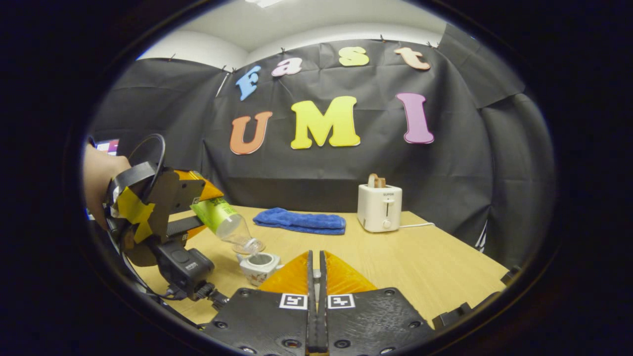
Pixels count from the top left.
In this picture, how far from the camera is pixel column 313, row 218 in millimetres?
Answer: 560mm
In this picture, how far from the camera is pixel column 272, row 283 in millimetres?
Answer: 82mm
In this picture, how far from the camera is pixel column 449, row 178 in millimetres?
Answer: 540mm
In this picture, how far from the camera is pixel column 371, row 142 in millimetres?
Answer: 668mm
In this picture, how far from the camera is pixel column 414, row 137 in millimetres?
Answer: 581mm
